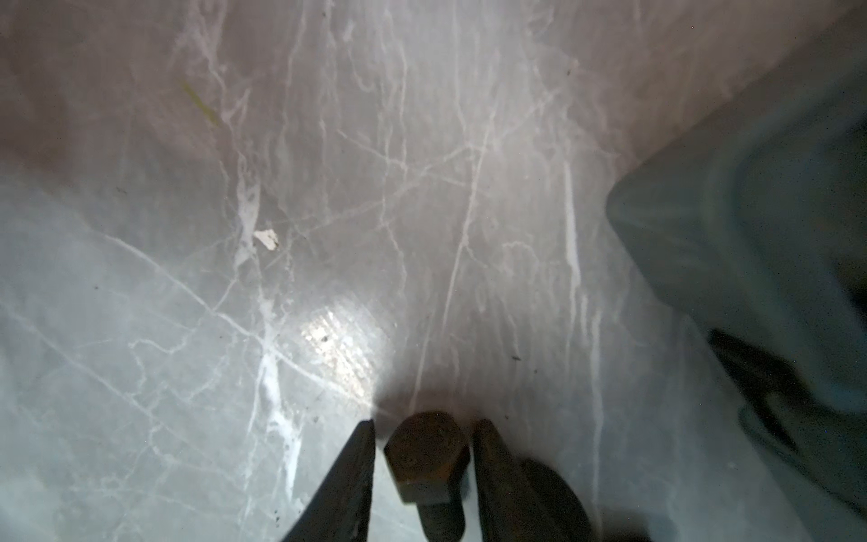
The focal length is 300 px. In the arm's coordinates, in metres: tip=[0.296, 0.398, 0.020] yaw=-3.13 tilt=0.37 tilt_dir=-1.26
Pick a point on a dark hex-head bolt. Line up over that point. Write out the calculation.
Dark hex-head bolt: pixel (429, 446)
Where the gripper would land: (420, 436)
Offset right in the image ≈ 0.004 m
Offset up in the image ≈ 0.004 m
Image right, in the arm's axes = (cos(yaw), sin(yaw)) = (cos(-3.13), sin(-3.13)) = (-1.000, -0.012)
Image up, in the arm's axes = (-sin(yaw), cos(yaw)) = (0.012, -1.000)
Move = offset right × image right + offset up × image up = 0.004 × (-1.000, -0.012) + 0.004 × (0.012, -1.000) = (-0.004, -0.004) m
Goal = tip + move = (0.296, 0.398) + (-0.004, -0.004) = (0.292, 0.394) m
Distance to move = √((-0.004)² + (-0.004)²) = 0.006 m
Lined up before the move (within 0.02 m)? 0.006 < 0.02, so yes
